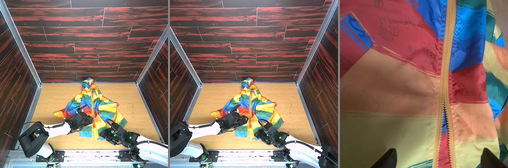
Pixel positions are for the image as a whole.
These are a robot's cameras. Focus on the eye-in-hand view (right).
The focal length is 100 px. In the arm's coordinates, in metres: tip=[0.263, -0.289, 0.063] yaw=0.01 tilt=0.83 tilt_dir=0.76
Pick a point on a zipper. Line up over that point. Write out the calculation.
Zipper: pixel (445, 90)
Where the gripper would land: (414, 141)
Gap right in the picture ≈ 0.049 m
Gap up in the picture ≈ 0.061 m
Picture right, in the arm's axes = (cos(yaw), sin(yaw)) = (cos(0.01), sin(0.01)) = (1.000, 0.010)
Picture up, in the arm's axes = (-sin(yaw), cos(yaw)) = (-0.010, 1.000)
Move = gap right × picture right + gap up × picture up = 0.049 × (1.000, 0.010) + 0.061 × (-0.010, 1.000) = (0.048, 0.061) m
Goal = tip + move = (0.263, -0.289) + (0.048, 0.061) = (0.311, -0.228) m
Distance to move = √(0.048² + 0.061²) = 0.078 m
Lined up before the move (within 0.02 m)? 0.078 ≥ 0.02, so no
